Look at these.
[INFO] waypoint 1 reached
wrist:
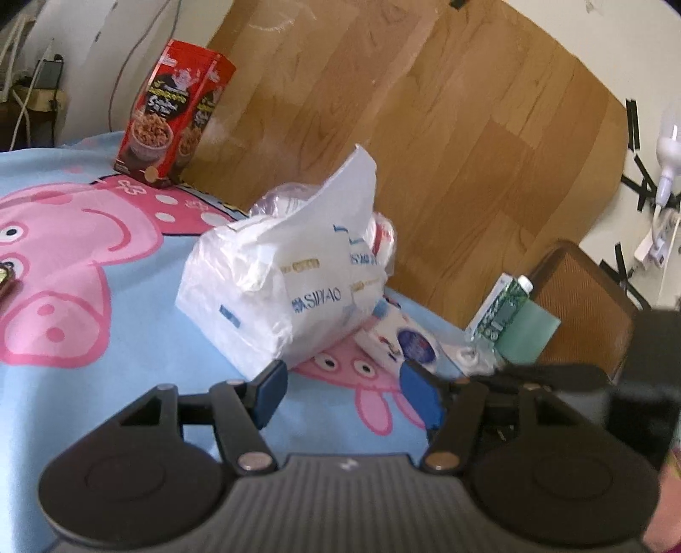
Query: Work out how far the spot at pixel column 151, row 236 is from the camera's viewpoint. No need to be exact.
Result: 9 inches
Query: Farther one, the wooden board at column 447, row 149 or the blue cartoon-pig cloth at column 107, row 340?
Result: the wooden board
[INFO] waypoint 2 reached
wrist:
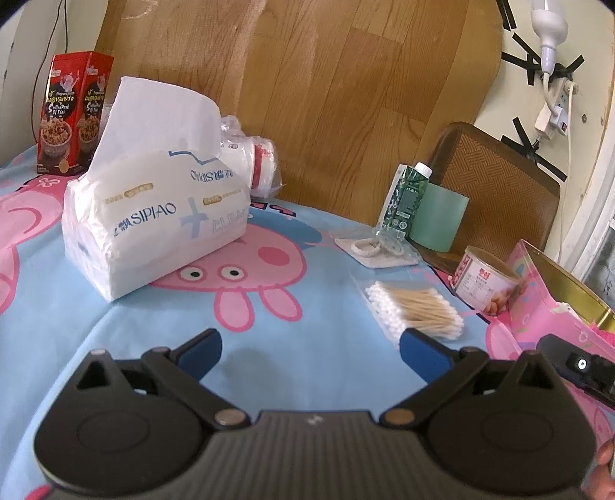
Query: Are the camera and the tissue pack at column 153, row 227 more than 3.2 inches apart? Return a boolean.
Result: true
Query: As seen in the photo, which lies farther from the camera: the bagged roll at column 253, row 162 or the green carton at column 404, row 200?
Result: the green carton
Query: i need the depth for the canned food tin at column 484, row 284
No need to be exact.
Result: 11 inches
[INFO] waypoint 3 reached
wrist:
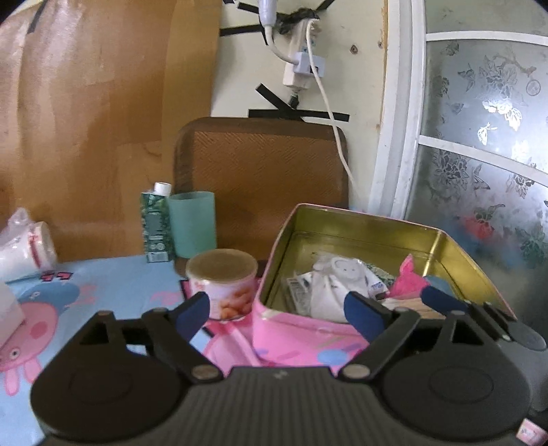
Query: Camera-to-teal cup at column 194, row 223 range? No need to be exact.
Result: 16 inches
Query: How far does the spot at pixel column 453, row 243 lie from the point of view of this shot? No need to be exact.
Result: 15 inches
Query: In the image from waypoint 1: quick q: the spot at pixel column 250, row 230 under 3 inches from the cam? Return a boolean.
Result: false
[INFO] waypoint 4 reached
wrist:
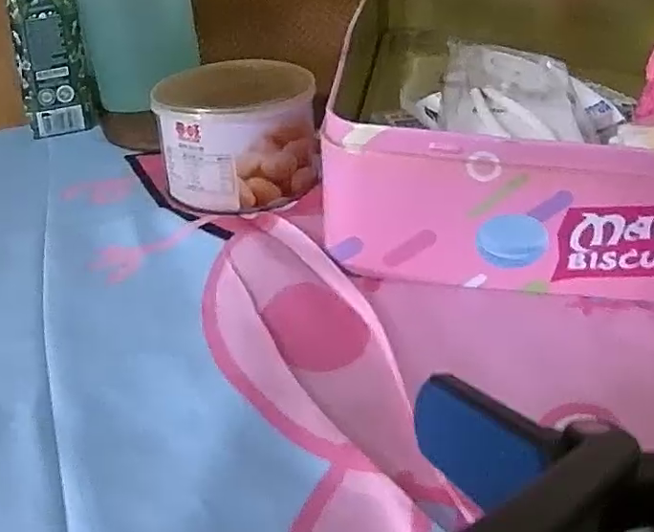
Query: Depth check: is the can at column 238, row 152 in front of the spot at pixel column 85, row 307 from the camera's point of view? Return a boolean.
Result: false
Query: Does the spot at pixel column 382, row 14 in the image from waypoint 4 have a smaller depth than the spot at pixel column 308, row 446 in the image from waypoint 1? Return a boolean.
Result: false
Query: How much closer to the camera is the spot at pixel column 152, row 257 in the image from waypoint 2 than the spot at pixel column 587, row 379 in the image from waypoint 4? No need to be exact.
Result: 3 inches
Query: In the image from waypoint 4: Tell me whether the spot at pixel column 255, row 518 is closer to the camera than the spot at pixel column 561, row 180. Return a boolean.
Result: true
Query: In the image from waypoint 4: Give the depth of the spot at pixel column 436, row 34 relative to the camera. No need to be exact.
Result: 21 inches
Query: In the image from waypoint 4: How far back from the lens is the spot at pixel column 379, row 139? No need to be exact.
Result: 11 inches
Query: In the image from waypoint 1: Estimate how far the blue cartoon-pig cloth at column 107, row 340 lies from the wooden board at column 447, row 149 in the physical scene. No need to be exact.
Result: 19 inches
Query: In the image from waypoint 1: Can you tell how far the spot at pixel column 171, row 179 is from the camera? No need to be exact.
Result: 14 inches
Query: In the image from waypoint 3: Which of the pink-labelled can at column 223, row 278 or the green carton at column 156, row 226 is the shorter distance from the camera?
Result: the pink-labelled can
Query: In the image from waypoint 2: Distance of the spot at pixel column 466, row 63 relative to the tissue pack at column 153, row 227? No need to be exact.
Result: 20 inches
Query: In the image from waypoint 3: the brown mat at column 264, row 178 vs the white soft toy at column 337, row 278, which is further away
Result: the brown mat
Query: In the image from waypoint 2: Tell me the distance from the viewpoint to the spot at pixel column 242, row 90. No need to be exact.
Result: 16 inches
